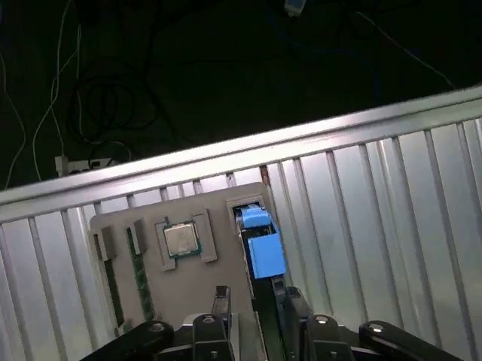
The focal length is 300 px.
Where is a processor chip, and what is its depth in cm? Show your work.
Position in the image: (181, 237)
Edges: (178, 224), (185, 255)
Size in pixels = sqrt((185 - 178)^2 + (255 - 224)^2) = 32 px
Real size ≈ 3.5 cm
Distance from the camera = focal length * real size / size in pixels = 300 * 3.5 / 32 = 32.8 cm
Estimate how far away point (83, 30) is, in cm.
117.3
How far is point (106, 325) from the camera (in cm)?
34.8
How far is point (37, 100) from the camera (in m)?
1.181
